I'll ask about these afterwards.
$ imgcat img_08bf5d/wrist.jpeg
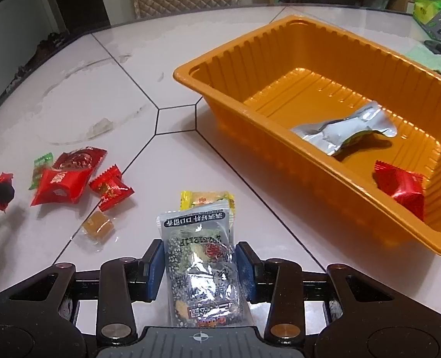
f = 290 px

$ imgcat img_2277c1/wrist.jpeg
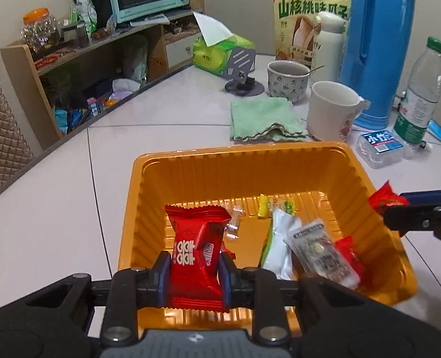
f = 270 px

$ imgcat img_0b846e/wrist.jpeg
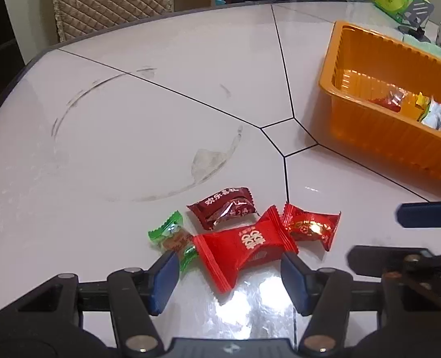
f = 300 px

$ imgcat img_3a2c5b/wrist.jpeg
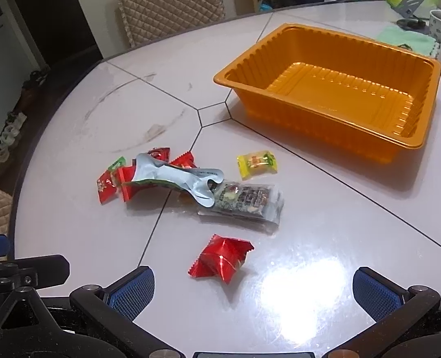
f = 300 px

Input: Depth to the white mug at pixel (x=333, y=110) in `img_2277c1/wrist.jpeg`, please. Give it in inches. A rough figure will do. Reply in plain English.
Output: Roughly 15 inches.
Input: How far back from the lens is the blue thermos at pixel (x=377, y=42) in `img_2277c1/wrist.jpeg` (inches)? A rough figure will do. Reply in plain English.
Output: I'd estimate 14 inches.
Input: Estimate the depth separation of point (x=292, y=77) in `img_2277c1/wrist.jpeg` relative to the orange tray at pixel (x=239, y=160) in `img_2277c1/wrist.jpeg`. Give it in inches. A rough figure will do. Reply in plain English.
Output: Looks like 6 inches.
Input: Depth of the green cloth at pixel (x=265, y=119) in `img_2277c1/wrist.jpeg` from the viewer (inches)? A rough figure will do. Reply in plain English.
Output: About 17 inches.
